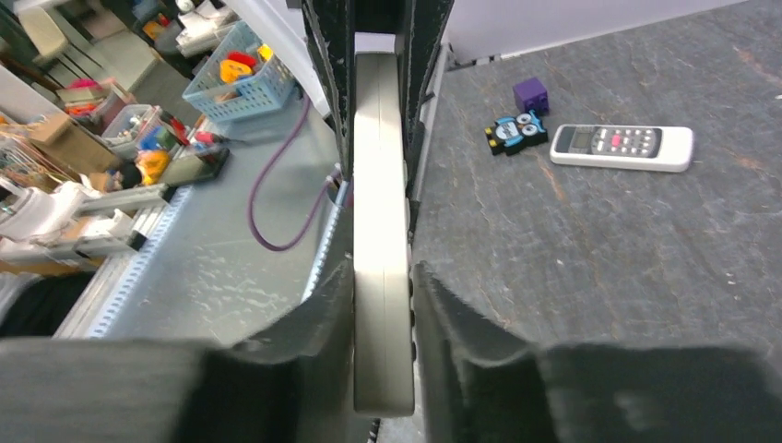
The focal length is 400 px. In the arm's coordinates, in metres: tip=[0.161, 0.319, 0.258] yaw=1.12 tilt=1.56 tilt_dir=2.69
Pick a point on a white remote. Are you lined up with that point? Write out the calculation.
White remote: pixel (647, 148)
Where the gripper would land, going straight down: (384, 267)
Gap right in the picture ≈ 0.202 m
Gap up in the picture ≈ 0.237 m
Picture right, in the arm's axes = (cos(yaw), sin(yaw)) = (cos(1.12), sin(1.12)) = (0.436, 0.900)
Picture up, in the arm's axes = (-sin(yaw), cos(yaw)) = (-0.900, 0.436)
Move = gap right × picture right + gap up × picture up = 0.202 × (0.436, 0.900) + 0.237 × (-0.900, 0.436) = (-0.125, 0.285) m
Target = tip + move = (0.161, 0.319) + (-0.125, 0.285) = (0.036, 0.604) m
Distance to move = √((-0.125)² + 0.285²) = 0.311 m
Lined up (within 0.02 m)? 0.311 ≥ 0.02, so no
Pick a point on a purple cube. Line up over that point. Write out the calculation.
Purple cube: pixel (530, 92)
Where the gripper would land, going straight down: (384, 267)
Gap right in the picture ≈ 0.114 m
Gap up in the picture ≈ 0.366 m
Picture right, in the arm's axes = (cos(yaw), sin(yaw)) = (cos(1.12), sin(1.12)) = (0.436, 0.900)
Picture up, in the arm's axes = (-sin(yaw), cos(yaw)) = (-0.900, 0.436)
Move = gap right × picture right + gap up × picture up = 0.114 × (0.436, 0.900) + 0.366 × (-0.900, 0.436) = (-0.280, 0.262) m
Target = tip + move = (0.161, 0.319) + (-0.280, 0.262) = (-0.119, 0.581) m
Distance to move = √((-0.280)² + 0.262²) = 0.383 m
Lined up before the move (within 0.02 m)? 0.383 ≥ 0.02, so no
